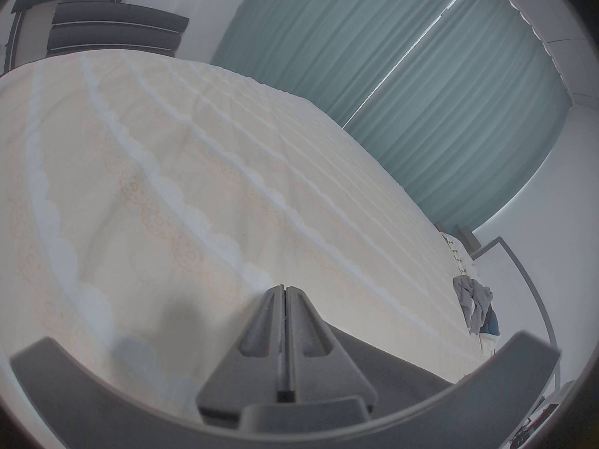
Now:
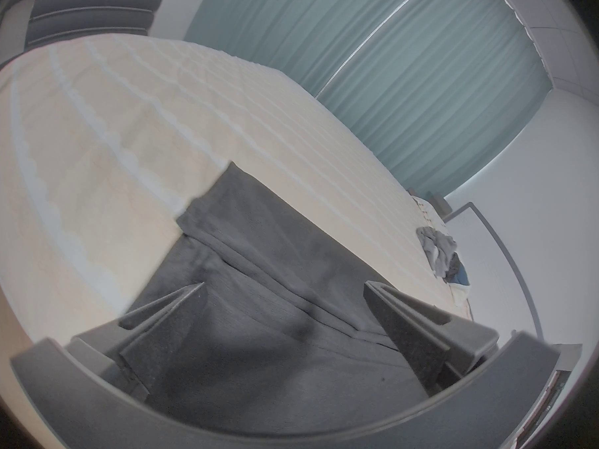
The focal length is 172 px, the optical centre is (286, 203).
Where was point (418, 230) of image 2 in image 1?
[455, 281]
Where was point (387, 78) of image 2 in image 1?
[417, 107]
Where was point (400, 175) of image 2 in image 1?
[429, 208]
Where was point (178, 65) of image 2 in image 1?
[197, 94]
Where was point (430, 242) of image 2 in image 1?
[466, 295]
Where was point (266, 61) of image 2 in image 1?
[292, 88]
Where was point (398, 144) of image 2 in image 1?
[427, 176]
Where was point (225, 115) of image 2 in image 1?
[259, 176]
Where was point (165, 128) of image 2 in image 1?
[162, 221]
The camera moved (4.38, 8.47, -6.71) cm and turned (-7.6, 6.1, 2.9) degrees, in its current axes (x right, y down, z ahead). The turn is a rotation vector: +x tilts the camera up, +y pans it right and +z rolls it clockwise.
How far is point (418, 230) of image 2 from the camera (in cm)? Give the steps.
In image 1: (455, 281)
Lens distortion: too large to triangulate
Estimated depth ≈ 61.5 cm
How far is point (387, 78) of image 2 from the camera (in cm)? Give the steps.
In image 1: (417, 107)
Lens distortion: too large to triangulate
Estimated depth ≈ 108.5 cm
